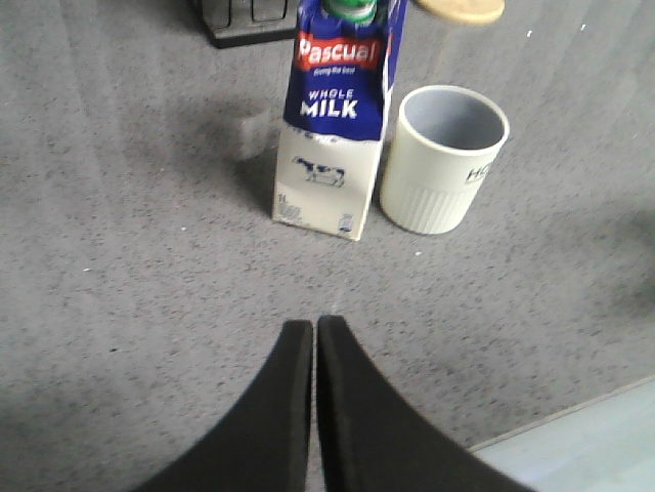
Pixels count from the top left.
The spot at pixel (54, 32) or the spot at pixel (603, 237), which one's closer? the spot at pixel (603, 237)
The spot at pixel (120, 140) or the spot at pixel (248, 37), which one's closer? the spot at pixel (120, 140)
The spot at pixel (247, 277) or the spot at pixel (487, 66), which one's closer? the spot at pixel (247, 277)
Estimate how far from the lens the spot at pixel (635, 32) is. 680 mm
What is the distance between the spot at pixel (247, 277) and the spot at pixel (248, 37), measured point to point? 334 mm
